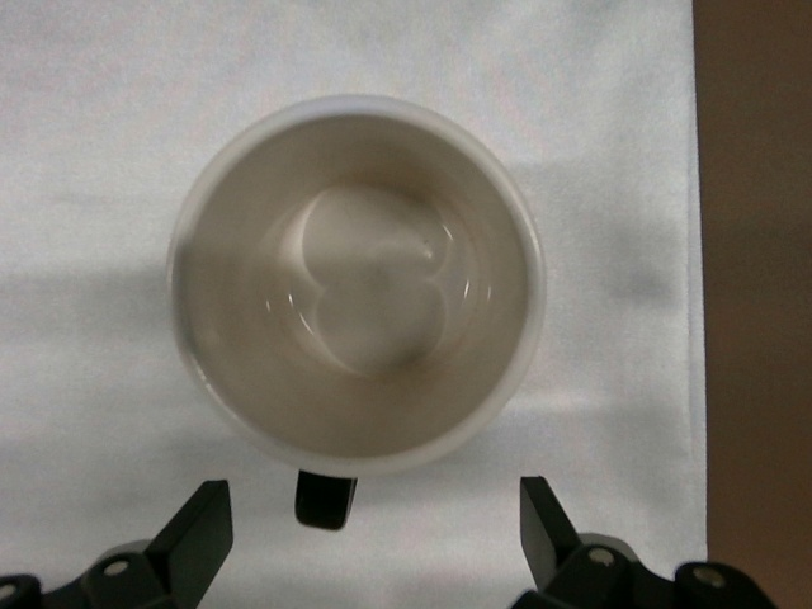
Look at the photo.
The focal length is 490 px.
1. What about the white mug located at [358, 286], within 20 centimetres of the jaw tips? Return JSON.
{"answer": true}
